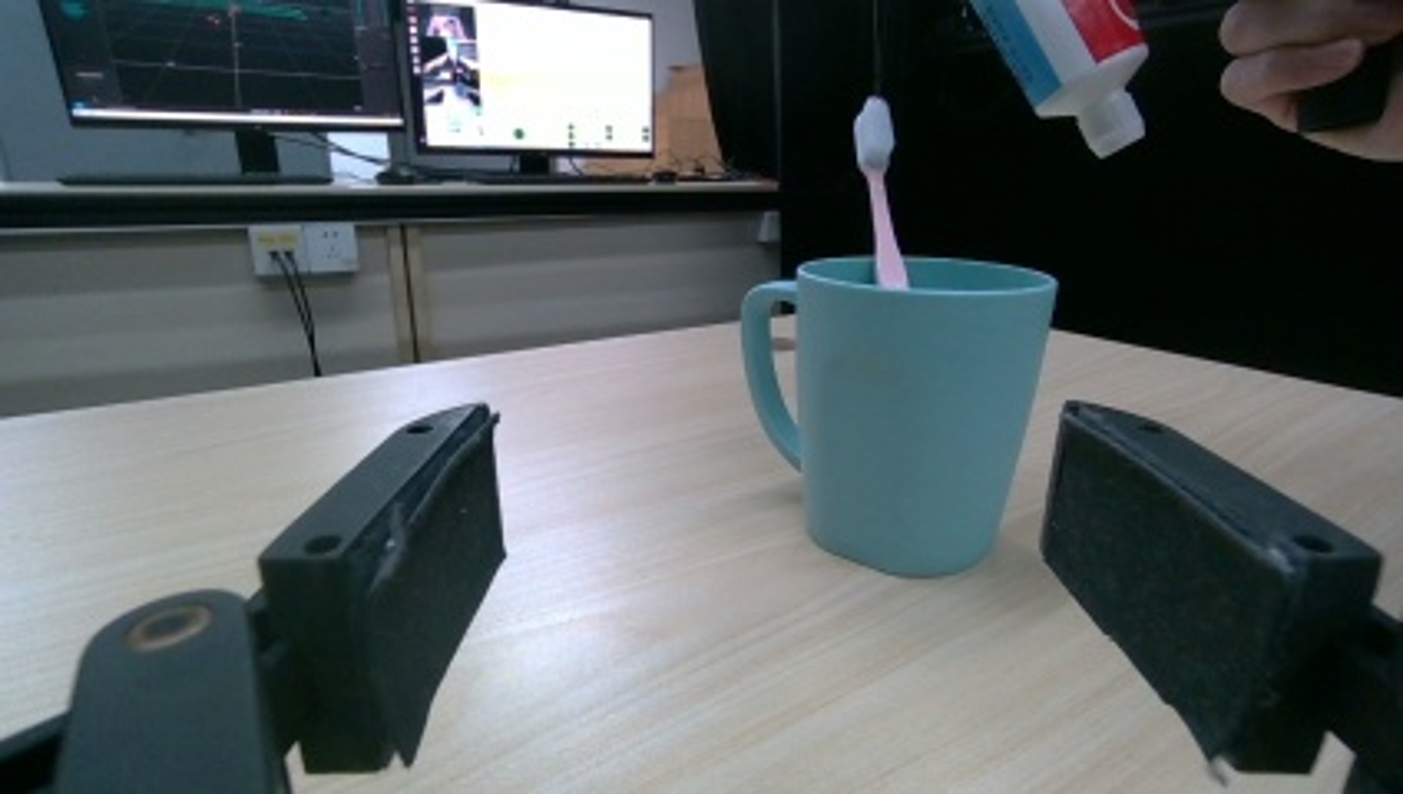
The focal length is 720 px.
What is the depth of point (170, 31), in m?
1.402
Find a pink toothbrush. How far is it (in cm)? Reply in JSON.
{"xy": [875, 140], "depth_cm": 29.3}
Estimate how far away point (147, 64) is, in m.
1.397
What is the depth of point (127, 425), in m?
0.385
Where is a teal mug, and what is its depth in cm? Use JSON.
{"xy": [918, 365], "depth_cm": 21.9}
